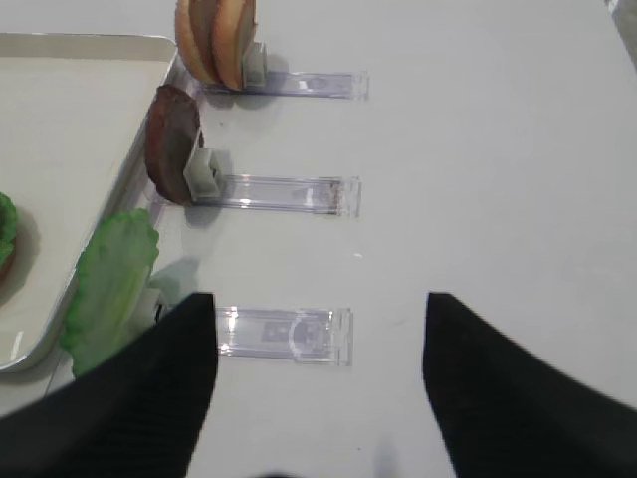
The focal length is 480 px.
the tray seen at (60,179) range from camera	17.1 inches
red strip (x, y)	not in frame
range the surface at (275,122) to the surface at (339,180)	3.9 inches
